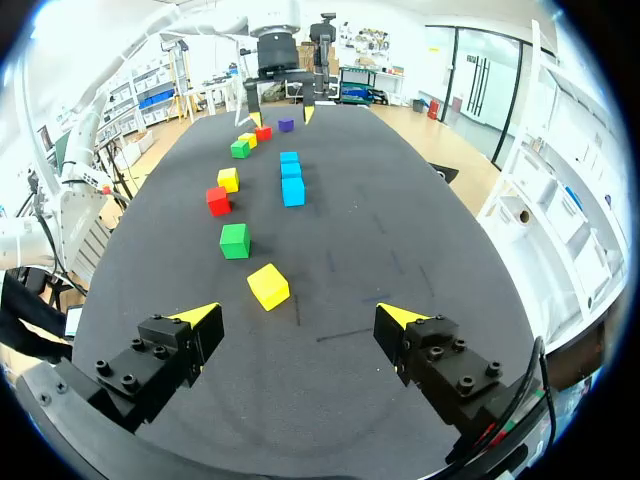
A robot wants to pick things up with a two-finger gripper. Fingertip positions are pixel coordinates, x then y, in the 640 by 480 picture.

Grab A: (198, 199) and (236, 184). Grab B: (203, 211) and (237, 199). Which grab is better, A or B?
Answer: B

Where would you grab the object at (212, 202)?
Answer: [[204, 209], [236, 200]]

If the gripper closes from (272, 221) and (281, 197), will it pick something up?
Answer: No

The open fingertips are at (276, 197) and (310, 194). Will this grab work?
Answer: Yes

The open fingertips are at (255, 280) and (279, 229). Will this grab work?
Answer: No

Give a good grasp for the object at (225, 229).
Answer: [[218, 246], [257, 245]]

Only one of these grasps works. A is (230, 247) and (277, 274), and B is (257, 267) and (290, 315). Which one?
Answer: B

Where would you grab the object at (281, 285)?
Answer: [[249, 305], [290, 278]]

